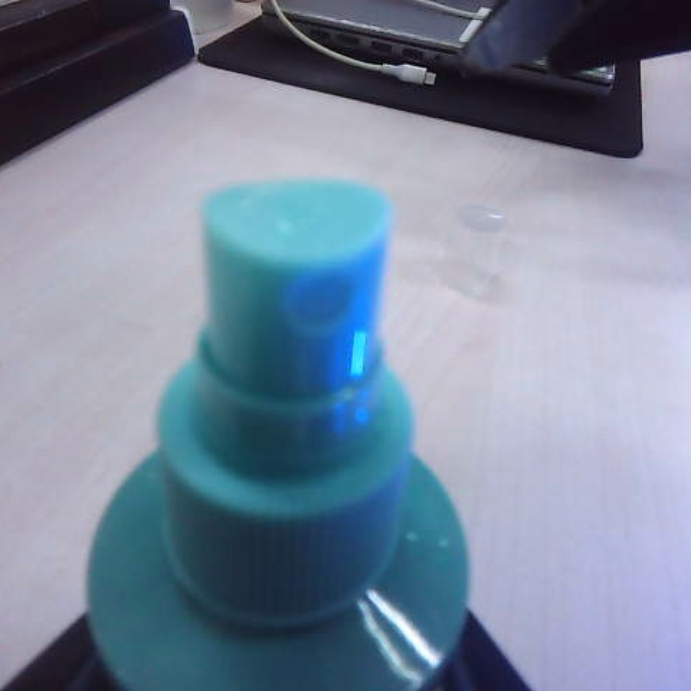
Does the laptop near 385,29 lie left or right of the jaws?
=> right
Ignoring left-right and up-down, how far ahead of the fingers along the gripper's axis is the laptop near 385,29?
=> 36.7 centimetres ahead.
